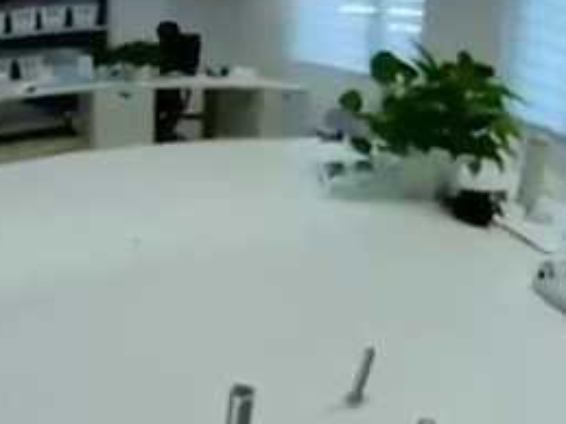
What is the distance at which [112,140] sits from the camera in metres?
3.001

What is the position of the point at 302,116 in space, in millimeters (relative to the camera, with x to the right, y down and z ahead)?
(184, -809, 3890)

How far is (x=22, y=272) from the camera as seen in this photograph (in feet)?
1.762

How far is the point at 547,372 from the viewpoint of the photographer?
1.617 feet

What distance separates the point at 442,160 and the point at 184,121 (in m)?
3.877

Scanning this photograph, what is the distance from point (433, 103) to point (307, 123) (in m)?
3.046

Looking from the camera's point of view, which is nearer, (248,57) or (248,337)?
(248,337)

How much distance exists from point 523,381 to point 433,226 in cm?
46.8

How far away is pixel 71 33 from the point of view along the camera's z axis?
4.763 metres

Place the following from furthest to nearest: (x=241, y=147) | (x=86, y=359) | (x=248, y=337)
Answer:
(x=241, y=147)
(x=248, y=337)
(x=86, y=359)

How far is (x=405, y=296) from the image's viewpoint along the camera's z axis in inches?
24.01

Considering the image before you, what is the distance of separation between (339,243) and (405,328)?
23.2 centimetres

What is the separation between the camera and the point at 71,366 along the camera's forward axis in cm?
38.7

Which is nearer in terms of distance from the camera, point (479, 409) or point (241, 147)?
point (479, 409)

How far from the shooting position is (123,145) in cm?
304.9

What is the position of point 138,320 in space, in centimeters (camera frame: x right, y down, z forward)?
(-15.6, 11.5, 47.4)

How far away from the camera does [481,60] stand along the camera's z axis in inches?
103.52

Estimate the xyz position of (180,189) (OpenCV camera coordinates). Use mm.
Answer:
(-200, -48, 903)

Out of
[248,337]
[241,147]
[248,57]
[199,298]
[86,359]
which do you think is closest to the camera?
[86,359]

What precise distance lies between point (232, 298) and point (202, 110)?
4007mm

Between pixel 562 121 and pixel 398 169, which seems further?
pixel 562 121

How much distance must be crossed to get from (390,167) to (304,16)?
11.831 feet

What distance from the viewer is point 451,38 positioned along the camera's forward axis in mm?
2805
